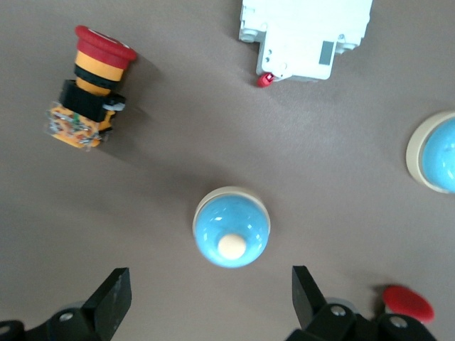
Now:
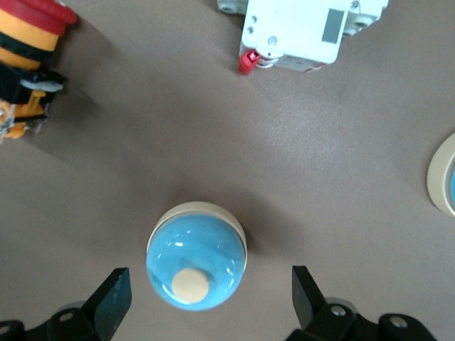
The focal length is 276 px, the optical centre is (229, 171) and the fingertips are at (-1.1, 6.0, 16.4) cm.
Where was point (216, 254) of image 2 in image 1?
[248, 223]
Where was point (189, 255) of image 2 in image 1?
[228, 225]
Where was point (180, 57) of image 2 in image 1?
[211, 77]
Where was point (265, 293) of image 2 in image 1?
[284, 255]
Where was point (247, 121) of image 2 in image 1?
[264, 122]
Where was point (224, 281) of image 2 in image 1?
[255, 243]
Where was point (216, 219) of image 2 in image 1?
[245, 198]
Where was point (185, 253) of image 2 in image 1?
[225, 224]
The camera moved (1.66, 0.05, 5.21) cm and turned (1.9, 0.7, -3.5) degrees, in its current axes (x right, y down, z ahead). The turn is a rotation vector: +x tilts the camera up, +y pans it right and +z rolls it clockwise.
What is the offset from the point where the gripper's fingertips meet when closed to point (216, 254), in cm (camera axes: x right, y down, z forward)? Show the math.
In image 1: (248, 223)
Lens distortion: small
Corrected for the turn = (248, 223) rotated by (-1.9, -0.7, 3.5) degrees = (241, 233)
Shift in x = 241 - 216 = 25 px
Pixels from centre = 241 - 229 = 12 px
Depth = (focal length · move right - pixels from centre · move ahead) / shift = (276 · 1.66 - 12 · 5.21) / 25 = (458.16 - 62.52) / 25 = 395.64 / 25 = 15.8 cm
Right of the camera = (x - centre x) · depth / focal length = (216 - 229) · 15.8 / 276 = -0.7 cm
Down from the camera = (y - centre y) · depth / focal length = (254 - 171) · 15.8 / 276 = 4.8 cm
Offset = (right, down, depth) - fingertips = (-0.7, 4.8, 15.8) - (-1.1, 6.0, 16.4) = (0.4, -1.2, -0.6) cm
Between the fingers? maybe
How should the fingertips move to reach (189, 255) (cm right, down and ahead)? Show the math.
In image 1: (228, 225)
Lens distortion: small
Corrected for the turn = (228, 225) rotated by (-1.9, -0.7, 3.5) degrees = (221, 234)
Shift in x = 221 - 189 = 32 px
Pixels from centre = 221 - 229 = -8 px
Depth = (focal length · move right - pixels from centre · move ahead) / shift = (276 · 1.66 - (-8) · 5.21) / 32 = (458.16 - (-41.68)) / 32 = 499.84 / 32 = 15.6 cm
Right of the camera = (x - centre x) · depth / focal length = (189 - 229) · 15.6 / 276 = -2.3 cm
Down from the camera = (y - centre y) · depth / focal length = (255 - 171) · 15.6 / 276 = 4.7 cm
Offset = (right, down, depth) - fingertips = (-2.3, 4.7, 15.6) - (-1.1, 6.0, 16.4) = (-1.2, -1.3, -0.8) cm
Between the fingers? maybe
